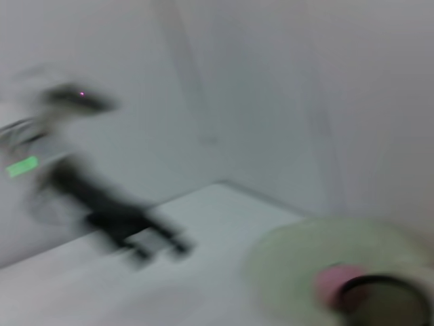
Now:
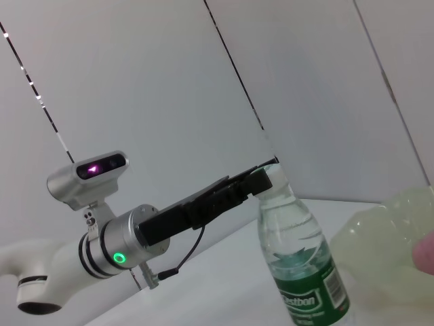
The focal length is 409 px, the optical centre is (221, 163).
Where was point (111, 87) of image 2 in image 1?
[80, 34]
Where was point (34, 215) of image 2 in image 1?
out of view
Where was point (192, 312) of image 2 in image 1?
[124, 276]
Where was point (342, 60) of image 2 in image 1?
[311, 76]
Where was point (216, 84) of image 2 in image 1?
[188, 54]
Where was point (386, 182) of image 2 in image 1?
[321, 192]
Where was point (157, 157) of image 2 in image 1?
[115, 115]
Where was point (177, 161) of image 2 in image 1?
[134, 122]
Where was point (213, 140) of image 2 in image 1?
[174, 109]
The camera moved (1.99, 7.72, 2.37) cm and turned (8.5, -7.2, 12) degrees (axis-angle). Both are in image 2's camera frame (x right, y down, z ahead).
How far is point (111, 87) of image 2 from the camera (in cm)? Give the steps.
Same point in image 1: (80, 34)
Lens distortion: small
With the camera's turn undone = (80, 34) rotated by (-8.5, 7.2, -12) degrees = (123, 126)
Parallax in y = 126 - 87 = 39 px
Pixels from centre = 126 - 163 = -37 px
Depth = (focal length × move down - pixels from centre × move ahead) / parallax = (409 × 7.72 - (-37) × 2.37) / 39 = (3157.48 - (-87.69)) / 39 = 3245.17 / 39 = 83.2 cm
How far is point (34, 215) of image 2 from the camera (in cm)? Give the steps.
Same point in image 1: out of view, so can't triangulate
Estimated depth ≈ 78.3 cm
